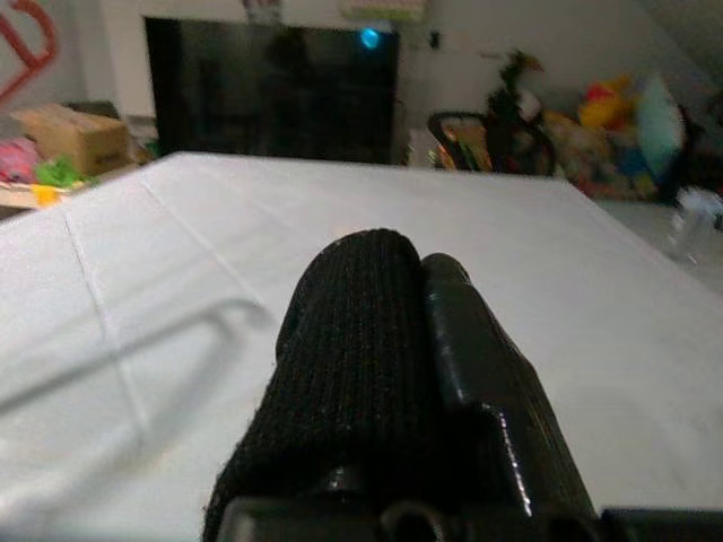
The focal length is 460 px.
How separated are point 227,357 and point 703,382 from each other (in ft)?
1.083

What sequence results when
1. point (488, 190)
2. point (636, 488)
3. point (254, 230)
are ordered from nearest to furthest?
point (636, 488), point (254, 230), point (488, 190)

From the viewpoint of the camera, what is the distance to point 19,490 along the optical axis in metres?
0.205

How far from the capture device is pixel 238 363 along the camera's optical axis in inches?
11.73

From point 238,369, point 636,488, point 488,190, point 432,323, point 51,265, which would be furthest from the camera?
point 488,190

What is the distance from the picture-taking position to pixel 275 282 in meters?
0.406

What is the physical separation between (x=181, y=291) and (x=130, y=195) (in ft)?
1.014

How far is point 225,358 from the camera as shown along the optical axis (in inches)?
11.88

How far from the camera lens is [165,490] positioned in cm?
21.0

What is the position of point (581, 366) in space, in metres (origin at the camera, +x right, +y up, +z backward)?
(0.157, -0.072, -0.328)

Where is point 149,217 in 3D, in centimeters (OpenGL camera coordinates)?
(-25.2, 5.7, -54.2)

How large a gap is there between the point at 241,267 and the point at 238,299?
6.5cm

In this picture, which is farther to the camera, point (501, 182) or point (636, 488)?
point (501, 182)

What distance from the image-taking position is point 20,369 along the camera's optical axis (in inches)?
10.87

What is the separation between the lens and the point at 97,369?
281mm

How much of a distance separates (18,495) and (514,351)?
0.237 m

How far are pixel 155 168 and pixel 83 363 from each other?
1.880ft

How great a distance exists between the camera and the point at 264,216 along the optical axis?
56.9 centimetres

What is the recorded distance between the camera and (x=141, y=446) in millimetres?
231

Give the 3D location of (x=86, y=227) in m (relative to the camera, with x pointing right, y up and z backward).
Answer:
(-0.302, 0.041, -0.499)

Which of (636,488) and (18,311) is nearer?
(636,488)

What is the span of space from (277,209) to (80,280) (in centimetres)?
26.5

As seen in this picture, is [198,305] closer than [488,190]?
Yes
